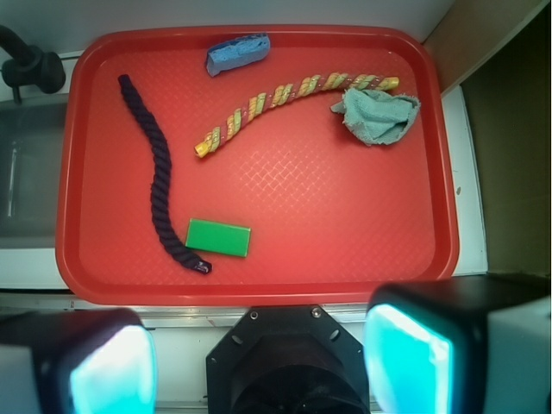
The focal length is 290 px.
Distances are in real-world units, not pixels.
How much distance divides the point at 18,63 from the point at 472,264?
0.551 m

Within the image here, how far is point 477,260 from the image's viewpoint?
312 millimetres

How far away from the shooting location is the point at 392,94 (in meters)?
0.323

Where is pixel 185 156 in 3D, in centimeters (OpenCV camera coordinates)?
(-8.3, -5.9, 30.5)

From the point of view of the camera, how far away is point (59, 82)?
30.9 cm

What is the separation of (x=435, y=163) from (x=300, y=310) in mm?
215

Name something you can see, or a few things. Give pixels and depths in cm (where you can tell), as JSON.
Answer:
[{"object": "red tray", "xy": [260, 276], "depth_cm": 29.1}, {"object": "multicolored rope", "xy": [285, 96]}, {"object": "green block", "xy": [217, 237], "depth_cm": 28.4}, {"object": "navy rope", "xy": [156, 172]}, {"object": "blue sponge", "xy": [237, 53], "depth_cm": 30.1}, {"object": "crumpled teal cloth", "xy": [375, 116], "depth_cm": 28.6}]

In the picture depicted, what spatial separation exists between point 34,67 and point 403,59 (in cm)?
41.8

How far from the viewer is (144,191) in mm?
300

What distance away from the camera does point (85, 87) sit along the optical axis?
30.7 cm

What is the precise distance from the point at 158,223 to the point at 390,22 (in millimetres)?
343

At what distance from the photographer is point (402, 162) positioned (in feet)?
1.014

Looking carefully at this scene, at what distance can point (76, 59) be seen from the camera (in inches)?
12.68

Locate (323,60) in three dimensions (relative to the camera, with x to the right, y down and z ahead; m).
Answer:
(0.070, -0.174, 0.323)

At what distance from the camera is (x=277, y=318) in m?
0.270
